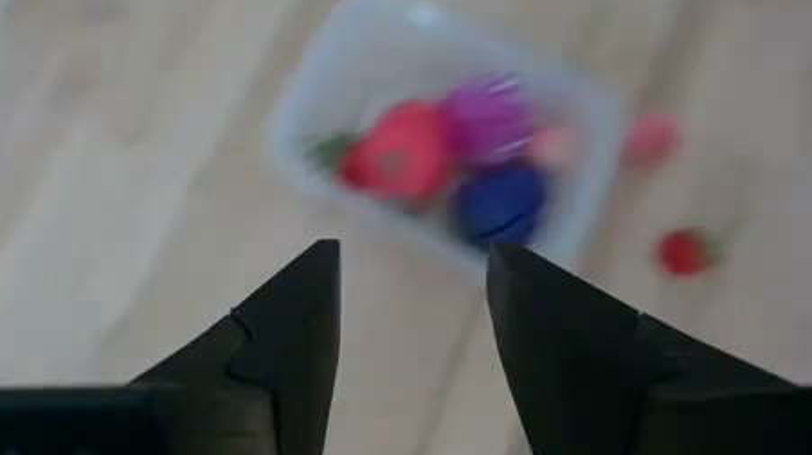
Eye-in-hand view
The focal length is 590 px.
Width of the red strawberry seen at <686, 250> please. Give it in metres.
0.034 metres

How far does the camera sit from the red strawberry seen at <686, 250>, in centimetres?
33.2 centimetres

